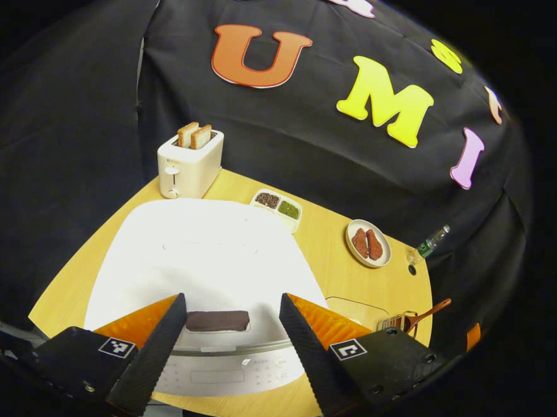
point <94, 281> observed depth (cm): 23.0
more remote of point <301, 332> and point <344, 170>: point <344, 170>
point <140, 157> depth estimate (cm): 65.0
sensor-to-point <359, 176> distance (cm): 68.8
range to point <291, 205> (cm): 61.8
depth of point <76, 228> (cm): 47.6
